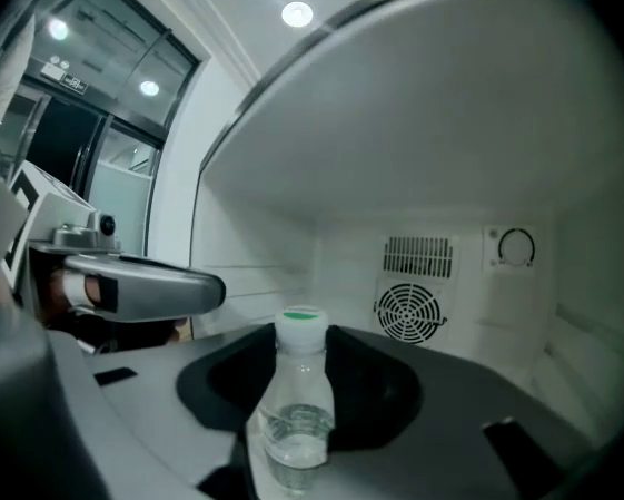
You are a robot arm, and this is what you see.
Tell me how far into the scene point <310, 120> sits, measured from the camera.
7.7 cm

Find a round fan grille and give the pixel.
<407, 310>

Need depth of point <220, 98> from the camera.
226.3 cm

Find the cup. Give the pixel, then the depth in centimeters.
Not found

